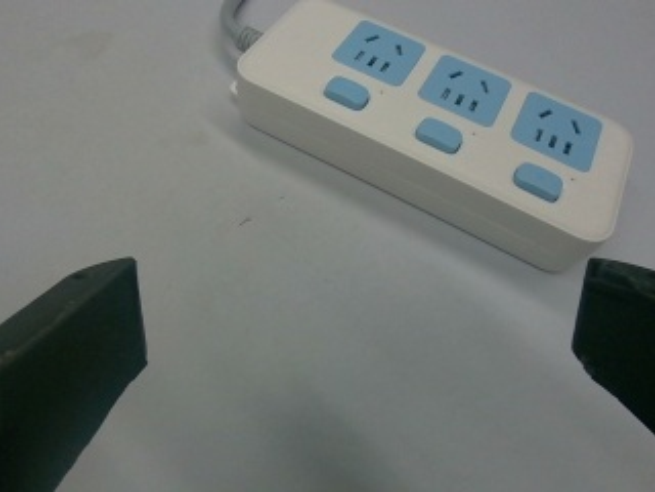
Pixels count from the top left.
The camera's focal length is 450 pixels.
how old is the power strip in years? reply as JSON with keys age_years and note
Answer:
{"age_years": null, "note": "can't tell the age from a photo"}
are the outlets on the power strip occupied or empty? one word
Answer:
Empty
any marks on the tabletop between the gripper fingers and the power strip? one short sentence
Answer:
Yes, there are a couple of tiny dark marks on the pale surface.
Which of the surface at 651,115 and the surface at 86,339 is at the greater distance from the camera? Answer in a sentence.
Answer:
Of the surface at 651,115 and the surface at 86,339, the one sitting further away is the surface at 651,115.
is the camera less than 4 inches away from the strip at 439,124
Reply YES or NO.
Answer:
NO
